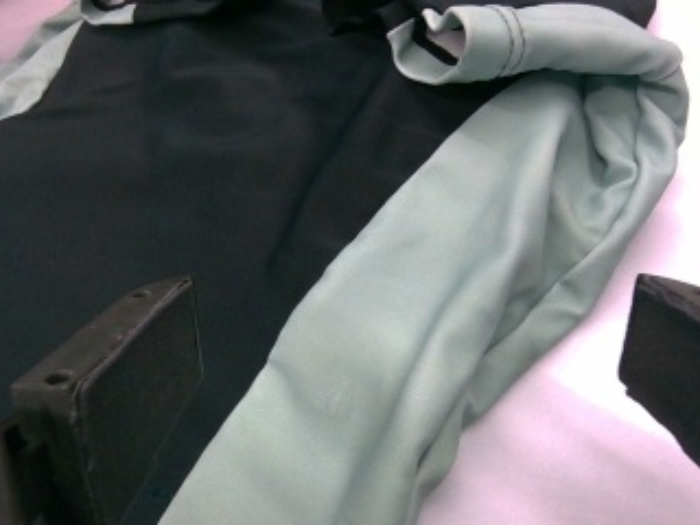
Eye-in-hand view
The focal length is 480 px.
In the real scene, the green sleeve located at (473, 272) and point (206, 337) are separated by 80 millimetres, point to point.
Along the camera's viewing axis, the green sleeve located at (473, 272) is 131 millimetres out.
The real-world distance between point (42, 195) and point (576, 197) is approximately 201 millimetres.
